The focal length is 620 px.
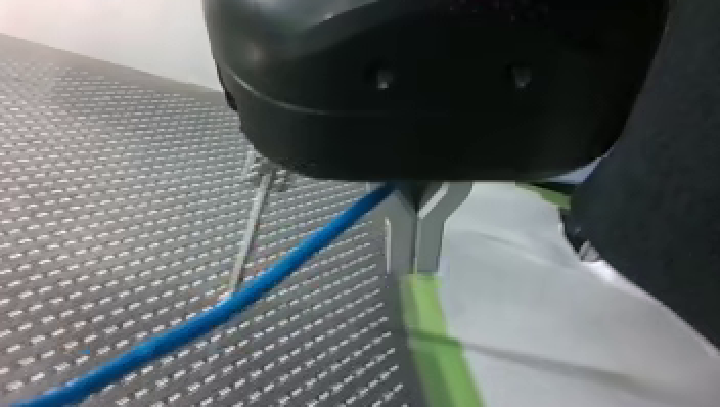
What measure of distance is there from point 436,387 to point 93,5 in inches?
42.40

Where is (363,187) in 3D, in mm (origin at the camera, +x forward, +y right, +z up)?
(762, 4, 20)

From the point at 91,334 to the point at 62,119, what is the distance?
32.9cm

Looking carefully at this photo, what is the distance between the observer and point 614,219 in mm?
871

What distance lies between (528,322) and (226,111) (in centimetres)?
47.2

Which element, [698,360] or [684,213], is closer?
[698,360]

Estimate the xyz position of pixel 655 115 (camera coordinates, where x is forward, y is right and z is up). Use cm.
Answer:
(83.8, 39.7, 11.8)

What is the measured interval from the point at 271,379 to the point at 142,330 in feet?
0.313

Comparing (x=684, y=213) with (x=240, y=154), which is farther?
(x=684, y=213)

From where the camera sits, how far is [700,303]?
30.19 inches

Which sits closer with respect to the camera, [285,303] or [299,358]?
[299,358]

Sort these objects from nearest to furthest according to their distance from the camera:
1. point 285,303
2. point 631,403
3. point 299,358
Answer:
1. point 299,358
2. point 285,303
3. point 631,403

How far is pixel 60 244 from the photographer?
0.484 metres

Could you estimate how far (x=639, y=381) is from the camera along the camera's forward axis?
59.5cm

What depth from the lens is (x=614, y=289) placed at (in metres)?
0.768

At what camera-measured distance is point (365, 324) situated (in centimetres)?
52.0

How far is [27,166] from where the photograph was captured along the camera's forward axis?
561 millimetres

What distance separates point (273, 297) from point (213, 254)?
0.224 feet

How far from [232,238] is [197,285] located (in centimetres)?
8.0

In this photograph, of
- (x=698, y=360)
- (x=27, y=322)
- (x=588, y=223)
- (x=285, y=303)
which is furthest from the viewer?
(x=588, y=223)

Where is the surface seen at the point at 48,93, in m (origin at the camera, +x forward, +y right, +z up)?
(0.702, -0.346, 0.122)

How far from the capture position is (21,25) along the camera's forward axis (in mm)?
1227

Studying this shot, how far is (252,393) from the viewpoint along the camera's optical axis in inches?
16.27
